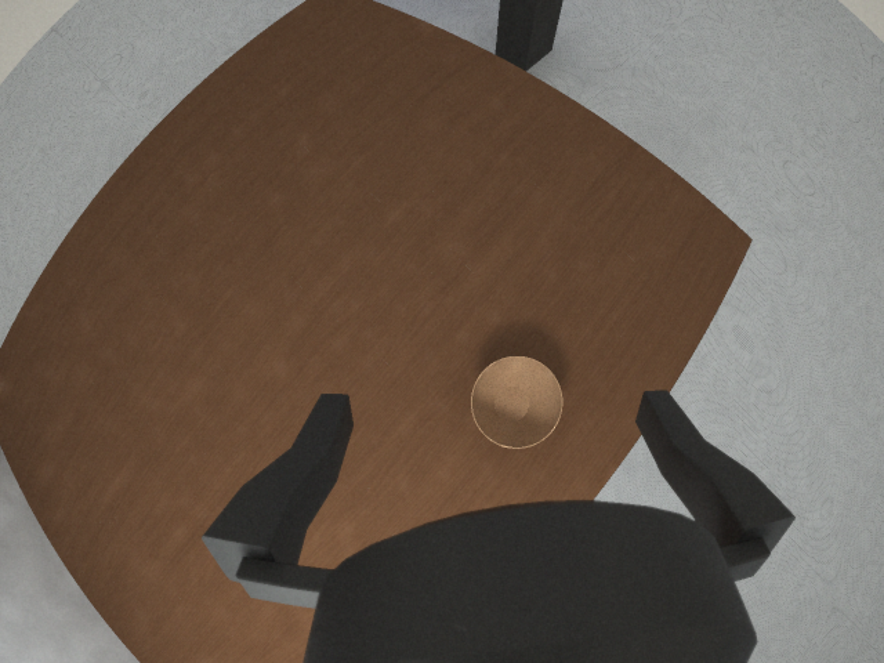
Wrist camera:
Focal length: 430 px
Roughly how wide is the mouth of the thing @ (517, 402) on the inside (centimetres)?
10 cm
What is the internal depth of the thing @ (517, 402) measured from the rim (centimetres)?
5 cm
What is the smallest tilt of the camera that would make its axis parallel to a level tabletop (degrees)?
78°
